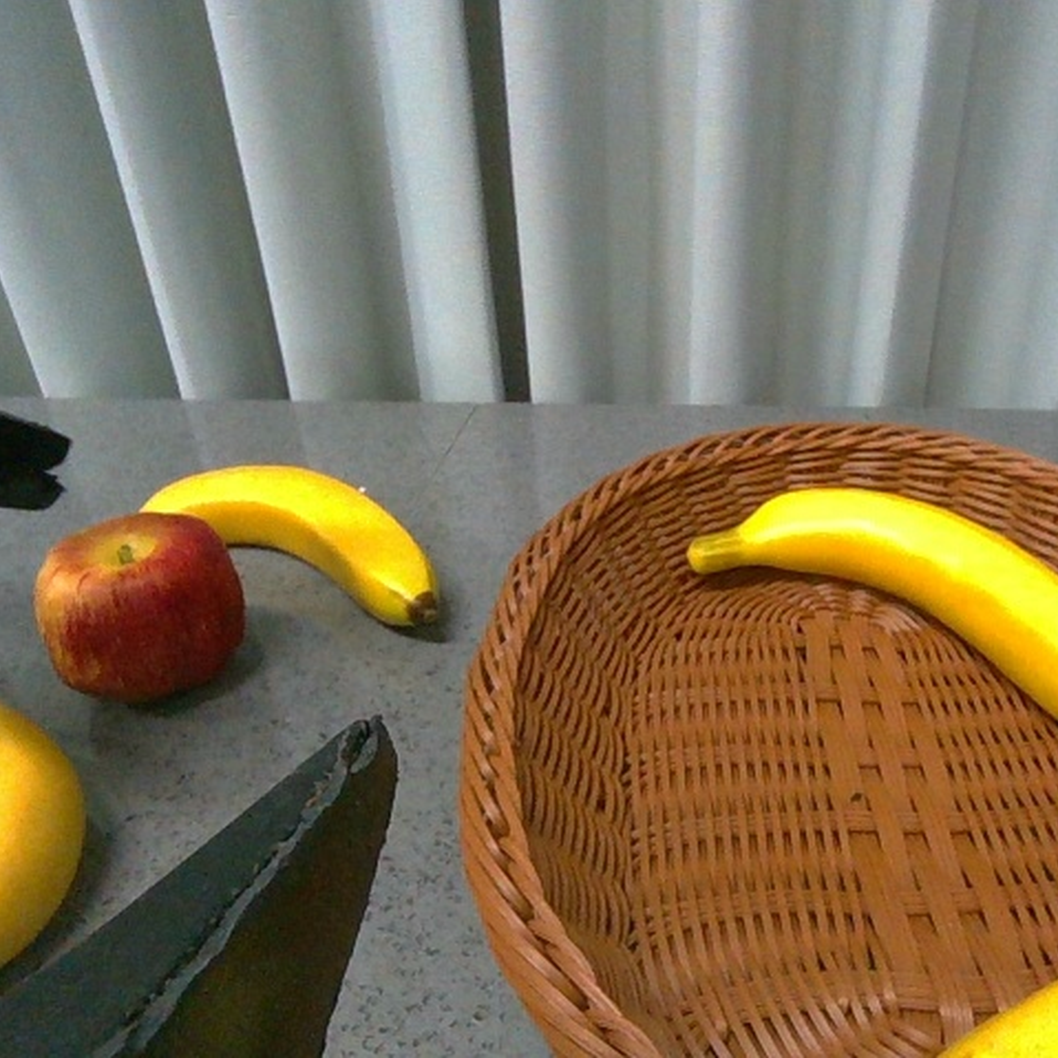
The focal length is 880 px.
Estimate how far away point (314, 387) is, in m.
0.635
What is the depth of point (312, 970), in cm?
8.0
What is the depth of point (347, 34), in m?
0.549
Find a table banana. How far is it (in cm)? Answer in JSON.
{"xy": [995, 599], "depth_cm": 33.1}
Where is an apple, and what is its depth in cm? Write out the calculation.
Location: (142, 606)
Edge pixels: (111, 519), (169, 695)
Size in pixels = √((169 - 111)² + (695 - 519)²) = 185 px
Actual size ≈ 7.2 cm
Depth = focal length · actual size / size in pixels = 880 · 7.2 / 185 = 34.2 cm
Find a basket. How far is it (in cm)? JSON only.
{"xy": [774, 824], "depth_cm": 28.0}
